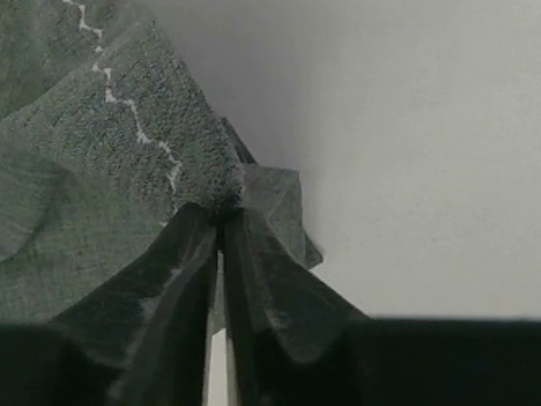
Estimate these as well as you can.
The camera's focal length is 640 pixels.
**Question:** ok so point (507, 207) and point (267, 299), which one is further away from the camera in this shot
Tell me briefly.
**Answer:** Farther: point (507, 207)

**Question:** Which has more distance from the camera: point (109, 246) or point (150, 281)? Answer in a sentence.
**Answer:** It's point (109, 246).

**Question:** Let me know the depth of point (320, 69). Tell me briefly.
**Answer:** Around 0.335 m.

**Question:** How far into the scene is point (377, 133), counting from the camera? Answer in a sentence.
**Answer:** It's about 0.357 m away.

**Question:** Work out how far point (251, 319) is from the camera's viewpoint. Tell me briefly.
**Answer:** 0.082 m.

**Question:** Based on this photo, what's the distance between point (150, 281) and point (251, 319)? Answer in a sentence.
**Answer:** The distance is about 0.019 m.

